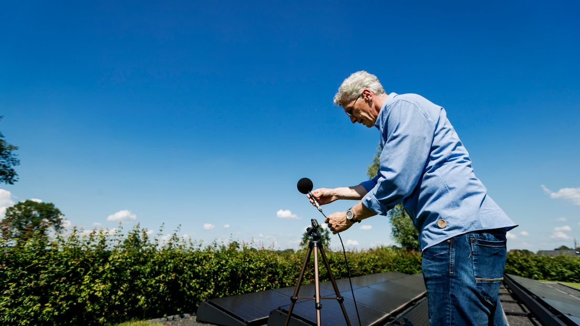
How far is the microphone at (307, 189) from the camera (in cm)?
260.0
